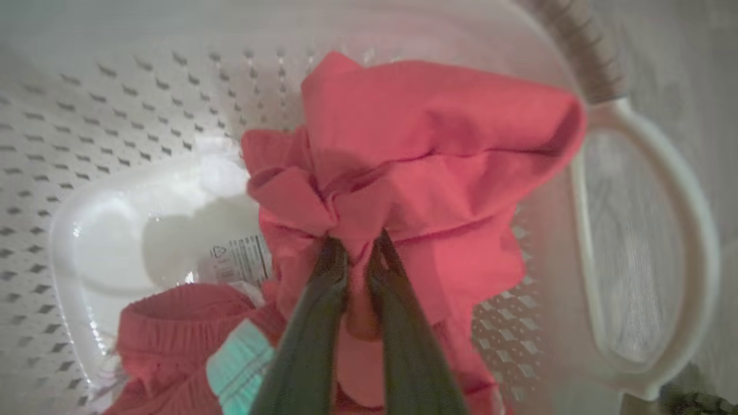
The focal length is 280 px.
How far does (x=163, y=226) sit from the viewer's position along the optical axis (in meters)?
0.203

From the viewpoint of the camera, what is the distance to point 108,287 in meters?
0.192

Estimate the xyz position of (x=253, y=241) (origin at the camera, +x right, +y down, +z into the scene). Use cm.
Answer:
(-8.7, 3.4, 21.9)

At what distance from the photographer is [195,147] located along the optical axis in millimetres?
175

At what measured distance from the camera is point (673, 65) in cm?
38.4

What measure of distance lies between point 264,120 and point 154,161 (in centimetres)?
8.0

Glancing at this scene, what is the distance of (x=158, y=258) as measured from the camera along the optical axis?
0.664ft

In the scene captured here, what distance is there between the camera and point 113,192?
0.618 ft

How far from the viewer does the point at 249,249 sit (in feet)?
0.716

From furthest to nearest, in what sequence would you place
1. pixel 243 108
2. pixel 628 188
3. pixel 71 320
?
pixel 628 188
pixel 71 320
pixel 243 108

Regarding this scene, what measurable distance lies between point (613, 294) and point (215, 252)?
1.437ft

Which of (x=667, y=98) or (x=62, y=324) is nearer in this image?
(x=62, y=324)

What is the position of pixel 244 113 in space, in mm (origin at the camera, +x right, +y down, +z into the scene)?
(-66, -46, 154)

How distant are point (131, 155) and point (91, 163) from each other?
0.020 meters

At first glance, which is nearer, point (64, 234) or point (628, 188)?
point (64, 234)

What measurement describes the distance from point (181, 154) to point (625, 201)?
47.1 cm

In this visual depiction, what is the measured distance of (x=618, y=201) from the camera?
1.115 ft

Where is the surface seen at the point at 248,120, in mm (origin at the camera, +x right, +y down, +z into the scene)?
(-67, -44, 162)

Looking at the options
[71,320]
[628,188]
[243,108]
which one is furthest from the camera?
[628,188]

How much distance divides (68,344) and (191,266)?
0.085 metres

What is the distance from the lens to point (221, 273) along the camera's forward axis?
213 mm

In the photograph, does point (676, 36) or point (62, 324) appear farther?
point (676, 36)

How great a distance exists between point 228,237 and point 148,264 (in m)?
0.057
